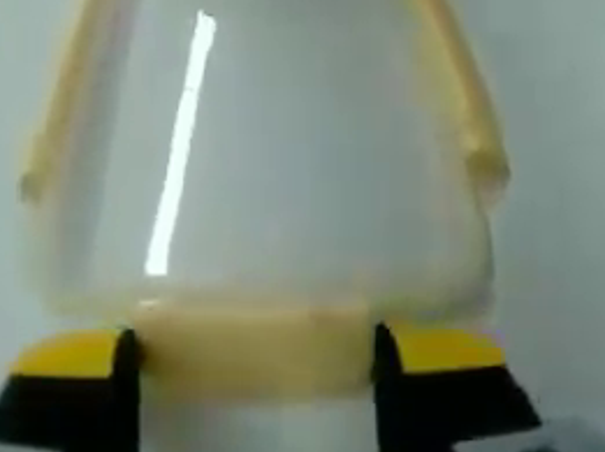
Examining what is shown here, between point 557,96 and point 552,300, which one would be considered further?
point 557,96

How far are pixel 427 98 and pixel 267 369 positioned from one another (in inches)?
4.39

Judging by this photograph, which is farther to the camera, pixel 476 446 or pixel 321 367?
pixel 321 367

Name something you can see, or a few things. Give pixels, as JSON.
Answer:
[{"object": "clear storage box", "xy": [265, 130]}]

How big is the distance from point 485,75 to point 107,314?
160mm

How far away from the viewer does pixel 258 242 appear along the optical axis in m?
0.15

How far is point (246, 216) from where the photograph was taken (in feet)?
0.50

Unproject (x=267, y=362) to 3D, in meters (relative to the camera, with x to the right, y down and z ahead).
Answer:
(-0.008, 0.034, 0.118)

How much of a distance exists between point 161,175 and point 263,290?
0.05 m

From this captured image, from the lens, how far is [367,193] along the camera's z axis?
0.16 meters

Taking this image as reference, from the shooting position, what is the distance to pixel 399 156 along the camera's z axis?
6.34 inches

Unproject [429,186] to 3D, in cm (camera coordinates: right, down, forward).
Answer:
(4.2, -1.2, 15.6)

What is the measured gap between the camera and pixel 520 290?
5.55 inches

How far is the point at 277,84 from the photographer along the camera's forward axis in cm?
17.4

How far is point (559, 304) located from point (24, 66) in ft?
0.74

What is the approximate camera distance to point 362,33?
18.6cm

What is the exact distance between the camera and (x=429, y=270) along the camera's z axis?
14.4 cm

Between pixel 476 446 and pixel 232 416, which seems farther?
pixel 232 416
